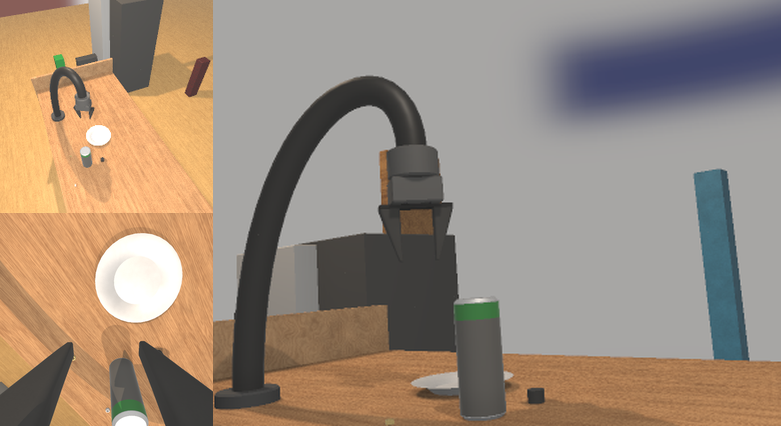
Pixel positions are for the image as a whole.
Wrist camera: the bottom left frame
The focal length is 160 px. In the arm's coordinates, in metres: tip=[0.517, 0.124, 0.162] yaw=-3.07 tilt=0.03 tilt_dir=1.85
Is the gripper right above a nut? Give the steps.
Nut: at (107, 410)
Going straight down, the gripper lands at: (104, 296)
Gap right in the image: about 0.003 m
Gap up in the image: about -0.293 m
Image right, in the arm's axes = (cos(yaw), sin(yaw)) = (cos(-3.07), sin(-3.07)) = (-0.997, -0.072)
Image up, in the arm's axes = (-sin(yaw), cos(yaw)) = (0.072, -0.997)
Move = gap right * image right + gap up * image up = 0.003 * (-0.997, -0.072) + (-0.293) * (0.072, -0.997) = (-0.024, 0.292) m
Goal = tip + move = (0.517, 0.124) + (-0.024, 0.292) = (0.493, 0.416) m
Length of the move = sqrt((-0.024)^2 + 0.292^2) = 0.293 m
Lined up (within 0.02 m)? 0.293 >= 0.02, so no
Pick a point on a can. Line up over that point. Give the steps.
Can: at (126, 395)
Going straight down, the gripper lands at: (104, 296)
Gap right in the image: about 0.030 m
Gap up in the image: about -0.136 m
Image right, in the arm's axes = (cos(yaw), sin(yaw)) = (cos(-3.07), sin(-3.07)) = (-0.997, -0.072)
Image up, in the arm's axes = (-sin(yaw), cos(yaw)) = (0.072, -0.997)
Move = gap right * image right + gap up * image up = 0.030 * (-0.997, -0.072) + (-0.136) * (0.072, -0.997) = (-0.040, 0.133) m
Goal = tip + move = (0.517, 0.124) + (-0.040, 0.133) = (0.477, 0.257) m
Length of the move = sqrt((-0.040)^2 + 0.133^2) = 0.139 m
Lined up before the move (within 0.02 m)? 0.139 >= 0.02, so no
